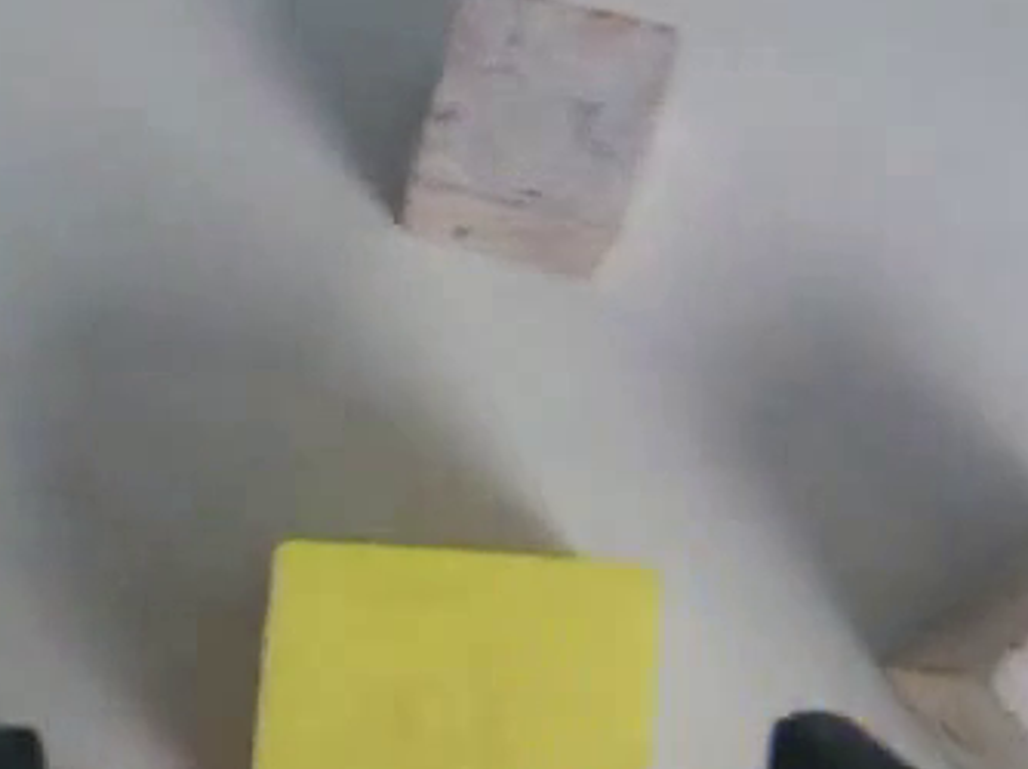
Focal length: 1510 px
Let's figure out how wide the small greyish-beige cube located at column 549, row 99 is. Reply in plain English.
About 3.8 centimeters.

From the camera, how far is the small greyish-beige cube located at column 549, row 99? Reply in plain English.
Around 26.5 centimeters.

